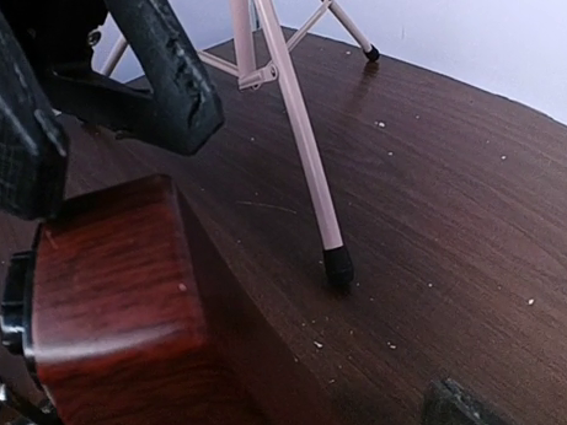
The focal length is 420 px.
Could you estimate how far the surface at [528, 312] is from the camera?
I'd say 0.260 m.
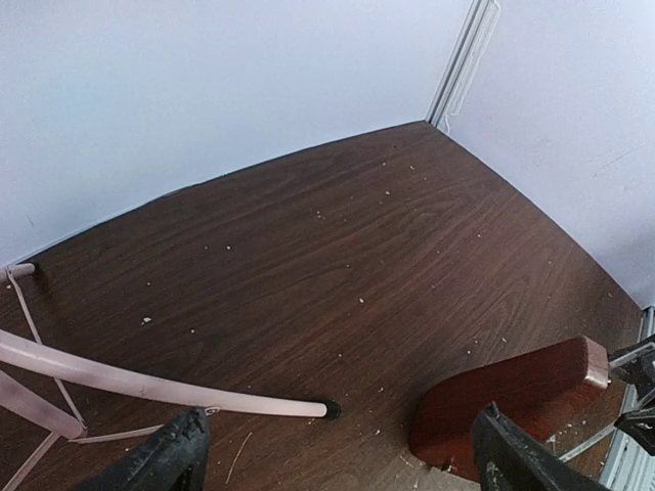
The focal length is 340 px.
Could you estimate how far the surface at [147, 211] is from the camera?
I'd say 0.429 m.
